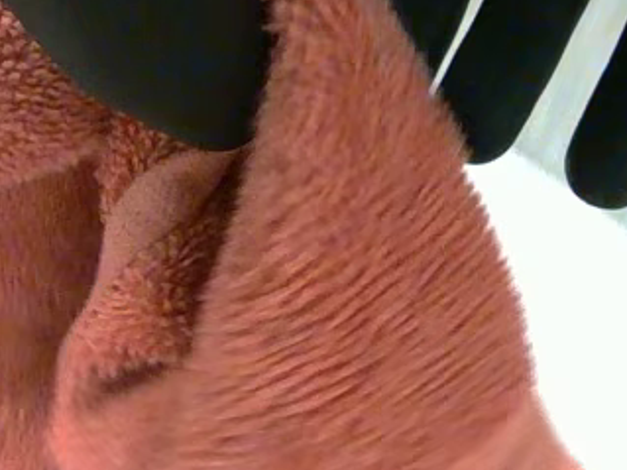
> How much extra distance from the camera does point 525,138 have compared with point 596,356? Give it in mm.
Roughly 217 millimeters.
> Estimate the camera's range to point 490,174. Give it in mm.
Roughly 569 millimeters.
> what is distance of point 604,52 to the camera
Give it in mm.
Roughly 574 millimeters.
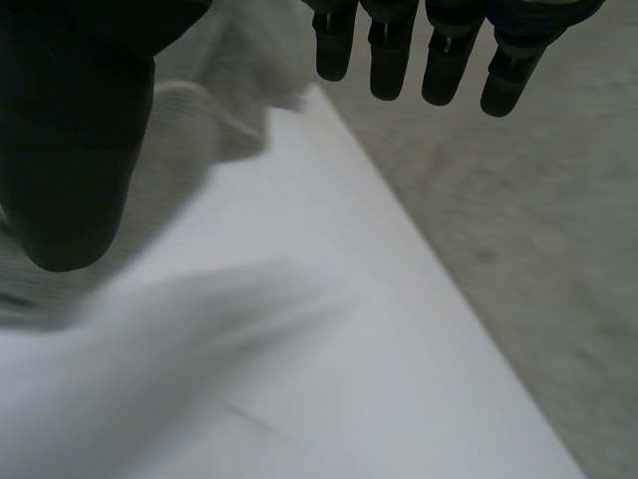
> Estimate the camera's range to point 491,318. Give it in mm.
Roughly 661 millimeters.
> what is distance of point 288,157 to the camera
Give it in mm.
Roughly 542 millimeters.
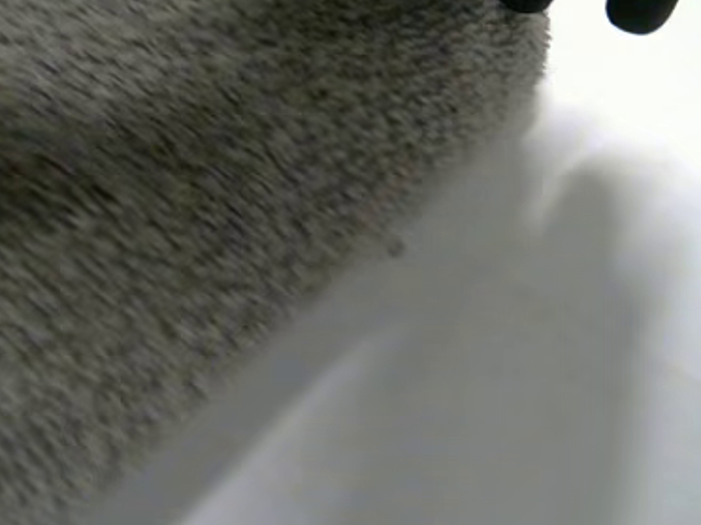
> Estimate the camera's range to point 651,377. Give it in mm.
Roughly 144 millimeters.
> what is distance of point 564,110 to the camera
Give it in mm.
Roughly 228 millimeters.
